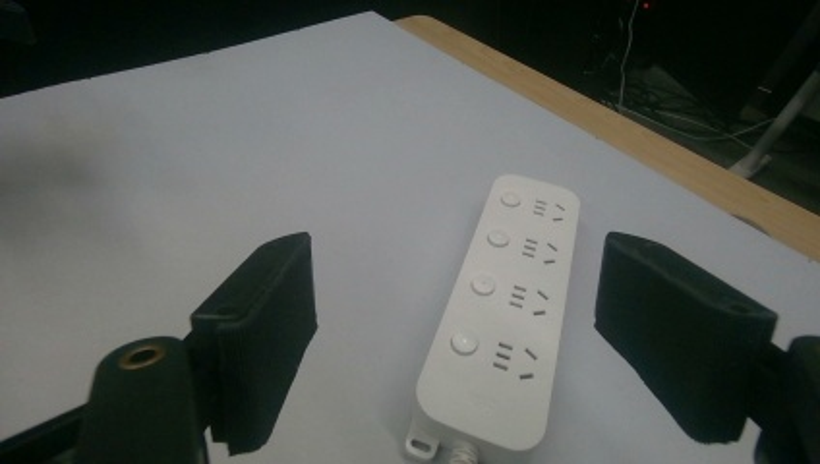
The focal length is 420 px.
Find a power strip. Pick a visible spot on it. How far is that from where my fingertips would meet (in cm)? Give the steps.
Where the fingertips would meet: at (442, 256), depth ≈ 11.2 cm
Power strip: at (488, 372), depth ≈ 22.3 cm
Ahead = object depth − fingertip depth = 22.3 − 11.2 = 11.1 cm
Right of the fingertips ≈ 3.3 cm
Down from the fingertips ≈ 6.8 cm
Straight-line distance = √(ahead² + right² + down²) = √(11.1² + 3.3² + 6.8²) = 13.4 cm
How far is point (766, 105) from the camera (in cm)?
160.3
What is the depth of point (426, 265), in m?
0.311
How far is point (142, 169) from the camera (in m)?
0.367
